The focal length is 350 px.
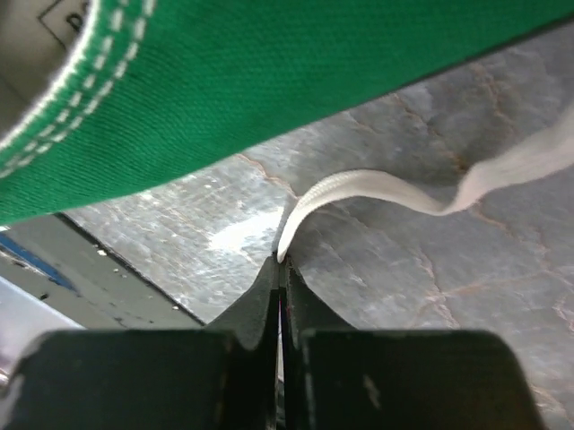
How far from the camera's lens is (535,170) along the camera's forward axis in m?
0.09

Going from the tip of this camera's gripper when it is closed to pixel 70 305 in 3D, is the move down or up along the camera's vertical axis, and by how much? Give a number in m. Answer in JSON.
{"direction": "down", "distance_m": 0.043}

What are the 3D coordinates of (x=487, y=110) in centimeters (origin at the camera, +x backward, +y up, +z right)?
(-8.6, 2.6, 5.0)

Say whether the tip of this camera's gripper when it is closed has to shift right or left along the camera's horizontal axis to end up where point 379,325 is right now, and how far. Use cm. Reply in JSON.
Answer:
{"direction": "right", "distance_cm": 4.7}

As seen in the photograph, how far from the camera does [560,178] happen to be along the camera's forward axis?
93mm

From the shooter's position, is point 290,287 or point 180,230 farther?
point 180,230

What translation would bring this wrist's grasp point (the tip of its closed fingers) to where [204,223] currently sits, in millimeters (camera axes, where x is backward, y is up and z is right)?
(2, 17, -32)

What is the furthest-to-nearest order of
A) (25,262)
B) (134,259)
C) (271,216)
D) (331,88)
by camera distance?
(25,262)
(134,259)
(271,216)
(331,88)

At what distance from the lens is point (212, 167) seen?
12.3cm

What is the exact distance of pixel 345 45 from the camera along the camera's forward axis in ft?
0.15

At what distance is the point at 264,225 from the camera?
13.8cm

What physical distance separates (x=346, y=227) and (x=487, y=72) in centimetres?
6.5

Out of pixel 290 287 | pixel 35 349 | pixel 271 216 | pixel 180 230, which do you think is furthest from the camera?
pixel 180 230

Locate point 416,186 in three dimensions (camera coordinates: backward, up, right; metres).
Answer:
(-0.107, 0.009, 0.040)

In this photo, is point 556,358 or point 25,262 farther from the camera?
point 25,262

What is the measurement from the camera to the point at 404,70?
5.4cm

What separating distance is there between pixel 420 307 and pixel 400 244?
40 millimetres

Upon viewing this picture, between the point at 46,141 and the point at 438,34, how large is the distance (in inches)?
2.37

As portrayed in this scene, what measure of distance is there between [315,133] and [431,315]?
0.10 m

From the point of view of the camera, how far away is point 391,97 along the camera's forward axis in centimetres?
9.0

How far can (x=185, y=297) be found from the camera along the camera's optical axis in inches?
7.89

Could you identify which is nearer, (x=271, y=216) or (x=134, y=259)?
(x=271, y=216)

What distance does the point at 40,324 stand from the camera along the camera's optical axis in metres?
0.30

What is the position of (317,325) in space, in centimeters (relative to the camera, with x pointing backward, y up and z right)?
(-7.8, -2.5, 0.7)

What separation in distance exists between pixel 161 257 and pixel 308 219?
0.284 feet

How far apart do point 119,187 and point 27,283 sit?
22.8 cm

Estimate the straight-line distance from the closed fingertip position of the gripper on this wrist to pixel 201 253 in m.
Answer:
0.04
